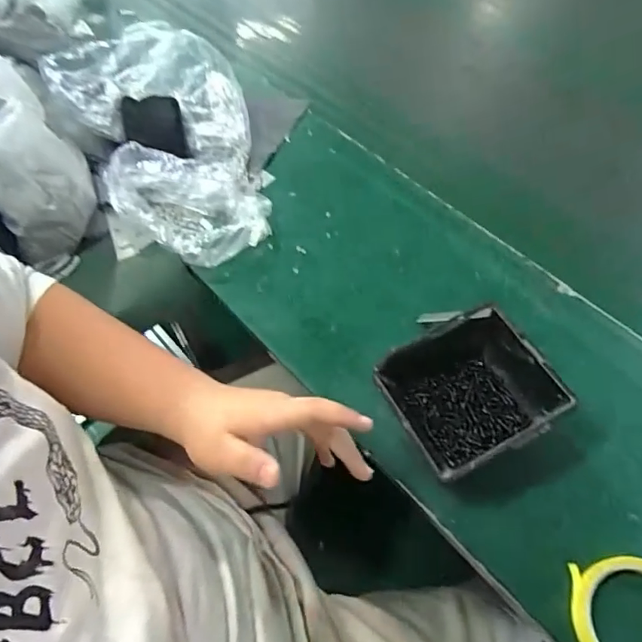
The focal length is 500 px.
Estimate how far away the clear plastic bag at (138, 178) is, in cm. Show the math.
Edge pixels: (125, 27), (229, 260)
Actual size: about 30.7 cm
Apparent size = sqrt((229 - 125)^2 + (260 - 27)^2) = 255 px
Distance = focal length * actual size / apparent size = 500 * 30.7 / 255 = 60.2 cm
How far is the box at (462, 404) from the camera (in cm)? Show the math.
Edge pixels: (406, 430), (536, 349)
Actual size: about 13.7 cm
Apparent size = sqrt((536 - 406)^2 + (430 - 349)^2) = 153 px
Distance = focal length * actual size / apparent size = 500 * 13.7 / 153 = 44.8 cm
